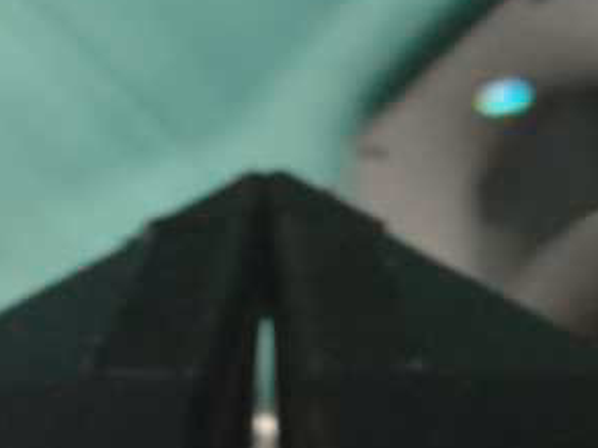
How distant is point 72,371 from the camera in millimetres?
93

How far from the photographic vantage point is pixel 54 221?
0.49m

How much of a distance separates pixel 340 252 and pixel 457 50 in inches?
12.49

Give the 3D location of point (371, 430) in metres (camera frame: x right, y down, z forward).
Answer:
(0.005, 0.013, 0.086)

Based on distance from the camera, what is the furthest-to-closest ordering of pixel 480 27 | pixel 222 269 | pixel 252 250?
pixel 480 27 > pixel 252 250 > pixel 222 269

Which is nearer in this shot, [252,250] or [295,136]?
[252,250]

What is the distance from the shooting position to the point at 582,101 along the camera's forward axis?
1.440 feet

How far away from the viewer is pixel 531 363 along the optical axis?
0.09 meters

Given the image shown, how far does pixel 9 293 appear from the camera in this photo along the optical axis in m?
0.51

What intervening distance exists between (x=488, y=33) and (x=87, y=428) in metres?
0.36

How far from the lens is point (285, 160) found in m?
0.47

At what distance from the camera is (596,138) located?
1.440 feet

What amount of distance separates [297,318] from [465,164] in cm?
34.4

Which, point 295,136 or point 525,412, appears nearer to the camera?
point 525,412

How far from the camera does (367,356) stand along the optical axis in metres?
0.10

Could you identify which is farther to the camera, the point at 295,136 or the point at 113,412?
the point at 295,136

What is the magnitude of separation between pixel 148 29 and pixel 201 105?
3.3cm

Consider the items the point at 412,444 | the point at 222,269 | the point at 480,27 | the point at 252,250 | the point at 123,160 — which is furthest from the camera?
the point at 123,160

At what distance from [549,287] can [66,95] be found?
181 mm

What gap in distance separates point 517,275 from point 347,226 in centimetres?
33.4

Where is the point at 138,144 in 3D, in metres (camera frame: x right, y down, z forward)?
(-0.057, -0.029, 0.474)

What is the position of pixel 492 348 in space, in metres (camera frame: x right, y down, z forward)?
(0.014, 0.009, 0.097)

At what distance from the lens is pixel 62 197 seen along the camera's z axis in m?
0.49
